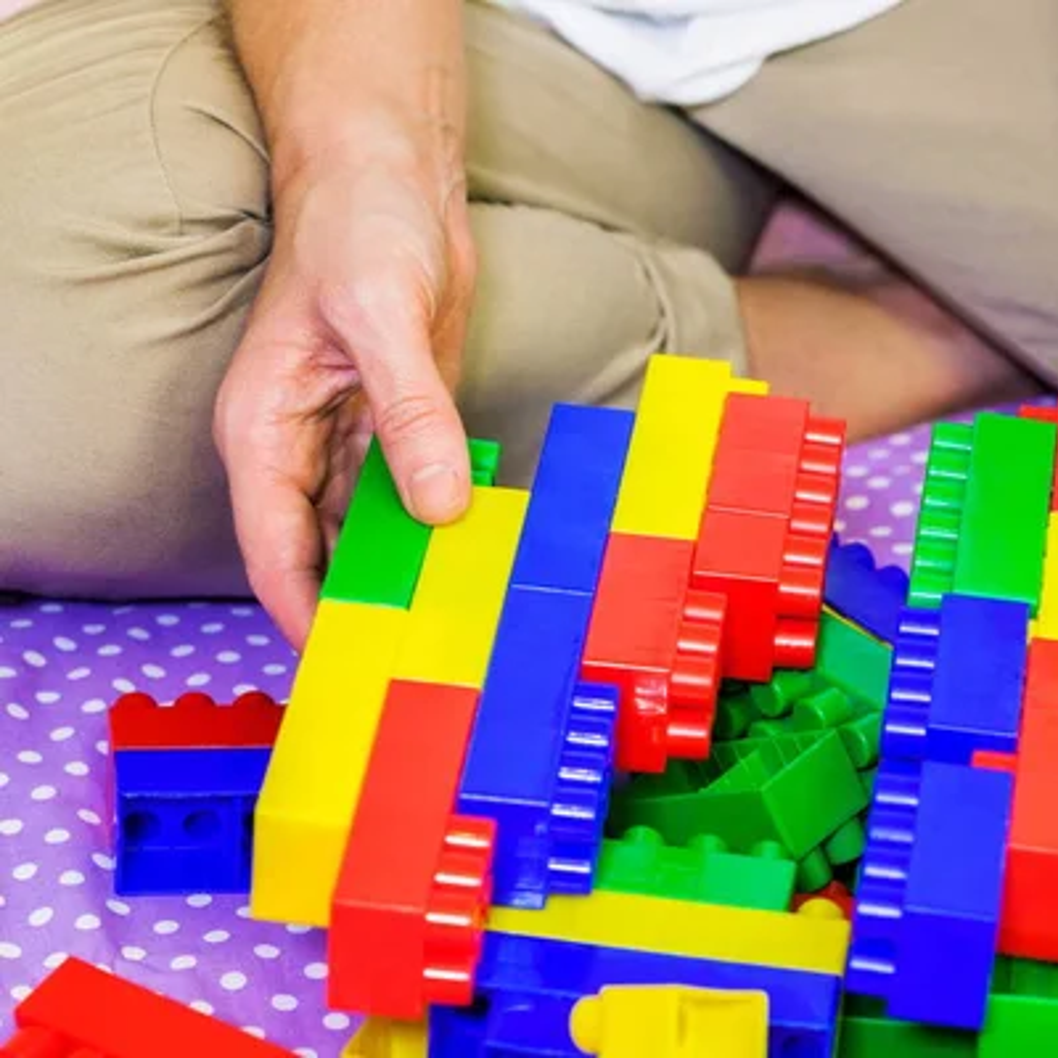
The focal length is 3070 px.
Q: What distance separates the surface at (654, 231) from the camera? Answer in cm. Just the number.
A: 129.0
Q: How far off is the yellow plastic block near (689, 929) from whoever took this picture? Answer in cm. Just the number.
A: 88.9
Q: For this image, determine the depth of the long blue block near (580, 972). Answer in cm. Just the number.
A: 87.6
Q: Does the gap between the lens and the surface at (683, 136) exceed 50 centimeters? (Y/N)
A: Y
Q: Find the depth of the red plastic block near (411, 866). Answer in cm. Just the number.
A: 86.7
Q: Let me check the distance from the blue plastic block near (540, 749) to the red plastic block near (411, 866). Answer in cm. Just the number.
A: 5.5
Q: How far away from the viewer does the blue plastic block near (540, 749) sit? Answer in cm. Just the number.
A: 89.6
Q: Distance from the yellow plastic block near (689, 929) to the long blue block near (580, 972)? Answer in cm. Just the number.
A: 3.5
